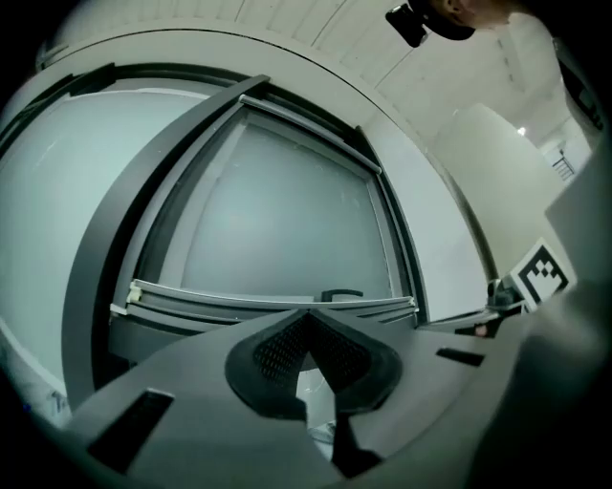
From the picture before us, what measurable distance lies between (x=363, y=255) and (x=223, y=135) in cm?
66.1

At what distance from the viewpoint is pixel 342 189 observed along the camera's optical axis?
25.43 inches

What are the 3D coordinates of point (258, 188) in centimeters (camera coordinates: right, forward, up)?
(-14.6, 41.8, 16.7)

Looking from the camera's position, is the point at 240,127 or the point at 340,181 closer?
the point at 240,127

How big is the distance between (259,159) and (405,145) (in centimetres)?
82.5

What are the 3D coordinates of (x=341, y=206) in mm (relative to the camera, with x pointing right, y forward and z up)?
(150, 587, 152)

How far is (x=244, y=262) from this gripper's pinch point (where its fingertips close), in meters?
0.259

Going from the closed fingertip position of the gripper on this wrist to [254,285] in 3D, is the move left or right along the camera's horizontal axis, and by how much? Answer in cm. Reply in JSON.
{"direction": "left", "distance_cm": 12.5}

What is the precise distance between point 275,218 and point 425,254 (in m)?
0.616

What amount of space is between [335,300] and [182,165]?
19.95 inches

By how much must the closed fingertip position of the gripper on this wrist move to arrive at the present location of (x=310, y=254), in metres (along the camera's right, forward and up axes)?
(0.004, 0.309, 0.019)

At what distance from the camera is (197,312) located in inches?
7.25

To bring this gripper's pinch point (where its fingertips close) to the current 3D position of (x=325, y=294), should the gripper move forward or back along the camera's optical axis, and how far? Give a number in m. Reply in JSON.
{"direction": "forward", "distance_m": 0.235}

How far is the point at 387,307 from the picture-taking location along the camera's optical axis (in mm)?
395

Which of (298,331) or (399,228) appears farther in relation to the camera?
(399,228)

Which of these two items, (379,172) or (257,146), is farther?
(379,172)

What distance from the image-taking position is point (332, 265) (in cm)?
44.4

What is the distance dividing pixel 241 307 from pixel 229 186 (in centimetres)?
32.6

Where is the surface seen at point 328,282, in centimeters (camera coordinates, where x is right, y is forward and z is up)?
(6.5, 41.3, -11.6)

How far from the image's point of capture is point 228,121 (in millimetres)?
364

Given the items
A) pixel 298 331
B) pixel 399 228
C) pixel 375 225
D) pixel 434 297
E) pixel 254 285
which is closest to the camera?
pixel 298 331

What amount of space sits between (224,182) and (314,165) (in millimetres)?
408

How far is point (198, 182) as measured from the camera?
31.1 cm

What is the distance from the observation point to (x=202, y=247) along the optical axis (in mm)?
281

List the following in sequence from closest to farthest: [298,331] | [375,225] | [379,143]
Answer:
[298,331] < [375,225] < [379,143]

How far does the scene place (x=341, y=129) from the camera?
109.8 centimetres

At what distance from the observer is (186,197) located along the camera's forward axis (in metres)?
0.274
